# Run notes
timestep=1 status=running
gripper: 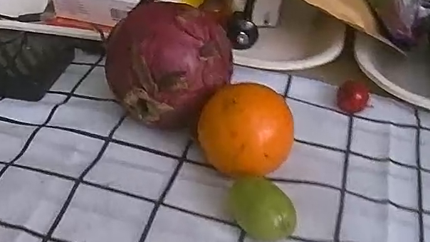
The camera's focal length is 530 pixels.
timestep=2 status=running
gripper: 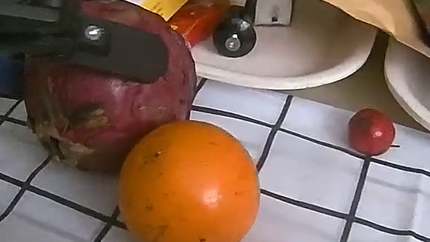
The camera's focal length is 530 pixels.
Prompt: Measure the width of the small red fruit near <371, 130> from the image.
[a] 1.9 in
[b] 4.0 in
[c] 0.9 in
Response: c

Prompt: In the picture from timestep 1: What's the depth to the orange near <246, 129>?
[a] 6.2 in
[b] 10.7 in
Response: b

